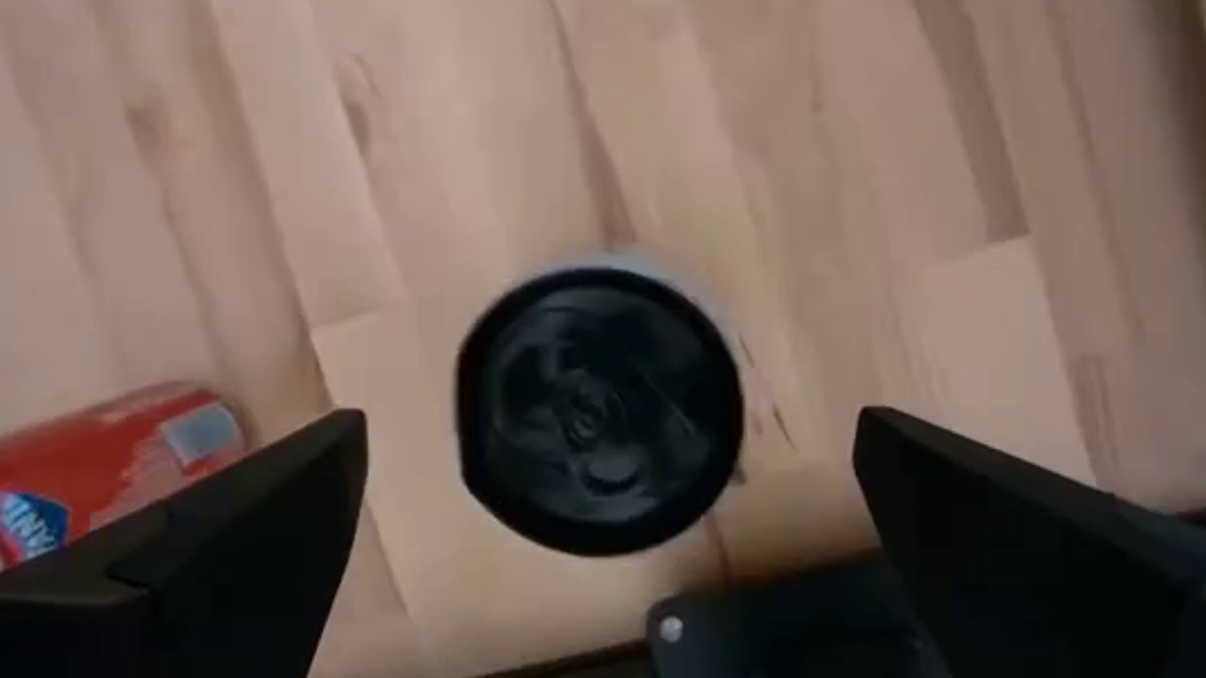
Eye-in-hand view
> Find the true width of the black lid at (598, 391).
5.2cm or so.
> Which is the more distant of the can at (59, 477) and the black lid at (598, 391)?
The can is the farther one.
